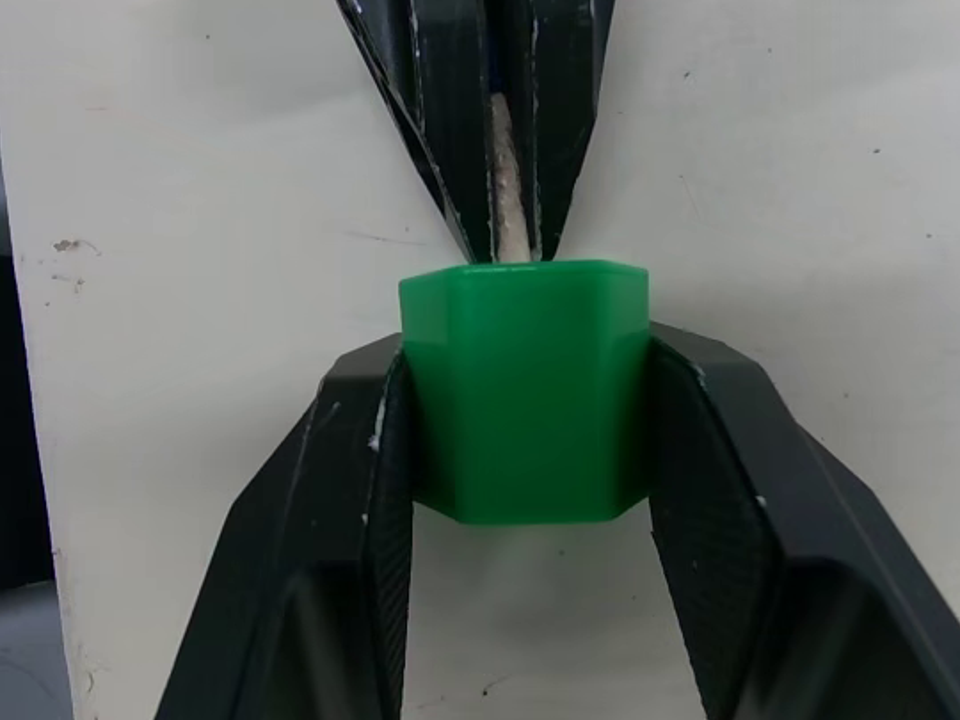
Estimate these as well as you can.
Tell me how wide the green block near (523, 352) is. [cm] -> 2.6 centimeters
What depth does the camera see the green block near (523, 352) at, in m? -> 0.077 meters
